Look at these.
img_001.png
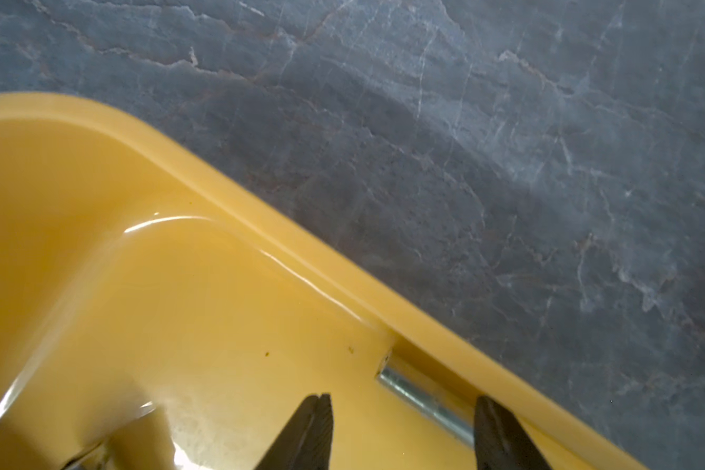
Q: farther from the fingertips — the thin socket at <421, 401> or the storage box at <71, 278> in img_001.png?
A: storage box
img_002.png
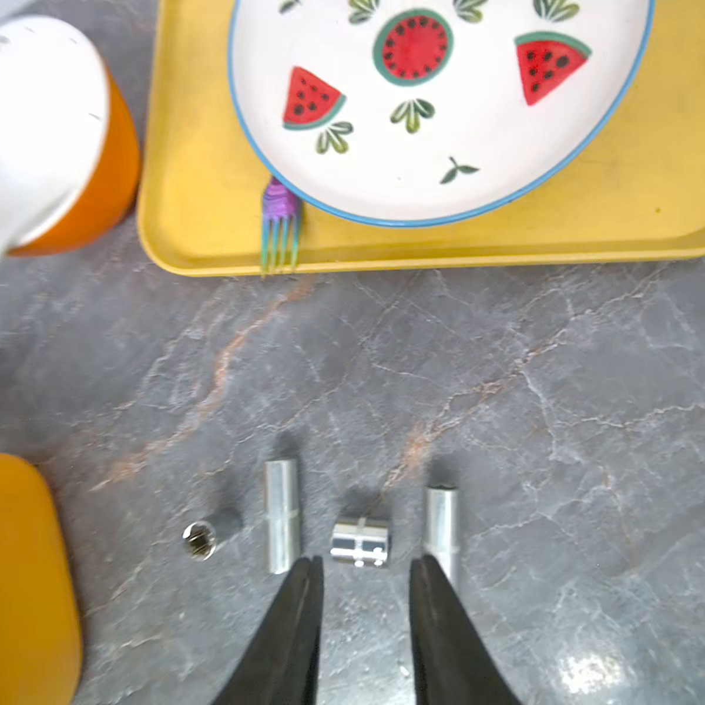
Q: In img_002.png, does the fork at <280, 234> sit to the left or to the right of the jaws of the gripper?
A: left
